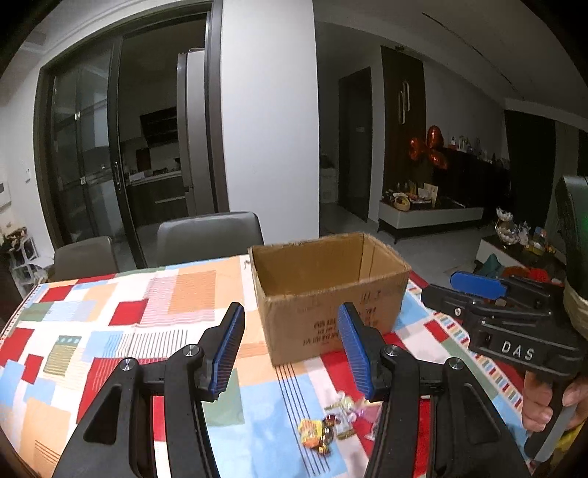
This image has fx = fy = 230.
[request] For this image, determine the depth of the point at <410, 131>.
[reply] As far as I can tell, the point at <410, 131> is 2.13 m from the camera.
[request] So which is further, the point at <149, 150> or the point at <215, 129>?
[reply] Of the point at <149, 150> and the point at <215, 129>, the one farther from the camera is the point at <149, 150>.
[request] Is the point at <241, 198> more than 0.9 m from where the picture was taken? Answer yes or no.
[reply] Yes
[request] Distance of the point at <338, 164> from the lens?
[reply] The point at <338, 164> has a depth from the camera of 3.47 m.
[request] Estimate the camera's range to the point at <431, 221>.
[reply] The range from the camera to the point at <431, 221> is 2.32 m.
[request] what depth is the point at <416, 170> at
[reply] The estimated depth of the point at <416, 170> from the camera is 2.36 m.
[request] What's the spatial distance between the point at <215, 129> and the point at <410, 131>?
[reply] The vector from the point at <215, 129> to the point at <410, 131> has a length of 2.21 m.
[request] Based on this photo, what's the distance between the point at <338, 164> and the point at <241, 198>?
[reply] The actual distance between the point at <338, 164> and the point at <241, 198> is close to 2.60 m.
